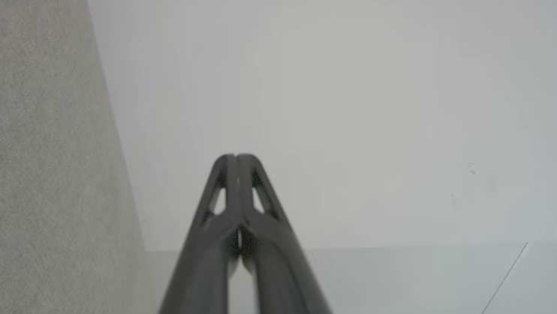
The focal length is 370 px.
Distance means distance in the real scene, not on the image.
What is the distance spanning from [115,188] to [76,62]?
0.541 feet

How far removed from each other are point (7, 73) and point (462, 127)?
24.32 inches

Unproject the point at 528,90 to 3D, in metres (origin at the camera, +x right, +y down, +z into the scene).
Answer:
(0.371, -0.101, 0.580)

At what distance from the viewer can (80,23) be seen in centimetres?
32.1

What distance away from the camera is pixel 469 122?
24.23 inches

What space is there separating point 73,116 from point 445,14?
0.473 metres

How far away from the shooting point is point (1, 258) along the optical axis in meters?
0.212

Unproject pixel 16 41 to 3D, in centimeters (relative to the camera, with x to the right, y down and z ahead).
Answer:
(-16.9, -7.3, 21.5)

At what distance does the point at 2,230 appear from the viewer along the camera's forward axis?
0.692 ft

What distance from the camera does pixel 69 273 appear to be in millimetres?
300

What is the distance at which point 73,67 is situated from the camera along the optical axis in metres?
0.297

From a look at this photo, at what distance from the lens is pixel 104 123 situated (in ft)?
1.232

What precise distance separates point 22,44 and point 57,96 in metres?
0.056

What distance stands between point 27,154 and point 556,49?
0.652 m

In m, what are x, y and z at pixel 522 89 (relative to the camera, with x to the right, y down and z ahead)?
(0.360, -0.102, 0.577)

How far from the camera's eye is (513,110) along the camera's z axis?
0.600 metres

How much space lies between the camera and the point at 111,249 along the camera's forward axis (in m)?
0.403
